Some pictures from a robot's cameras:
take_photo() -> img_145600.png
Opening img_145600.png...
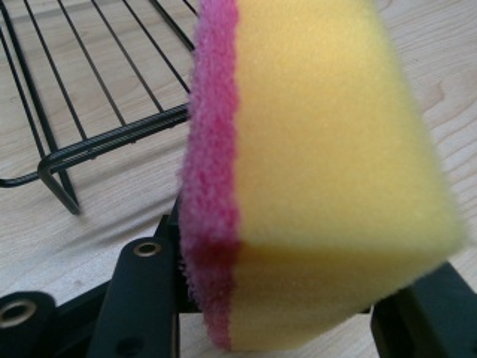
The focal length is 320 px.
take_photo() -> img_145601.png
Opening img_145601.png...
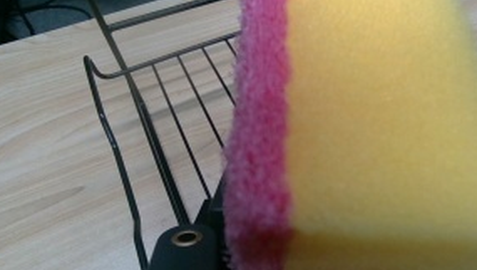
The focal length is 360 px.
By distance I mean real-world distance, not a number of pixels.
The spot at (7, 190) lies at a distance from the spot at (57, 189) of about 32 mm.
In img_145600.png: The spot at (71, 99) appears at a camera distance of 194 mm.
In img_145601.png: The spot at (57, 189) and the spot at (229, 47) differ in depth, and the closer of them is the spot at (57, 189).
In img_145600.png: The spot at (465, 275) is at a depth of 155 mm.
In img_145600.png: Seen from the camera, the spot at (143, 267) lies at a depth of 71 mm.
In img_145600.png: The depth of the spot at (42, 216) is 153 mm.
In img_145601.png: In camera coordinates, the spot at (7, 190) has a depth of 246 mm.
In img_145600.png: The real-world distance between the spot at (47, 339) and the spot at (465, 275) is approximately 173 mm.
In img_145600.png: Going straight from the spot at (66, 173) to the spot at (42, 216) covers 25 mm.
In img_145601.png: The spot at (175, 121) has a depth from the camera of 264 mm.
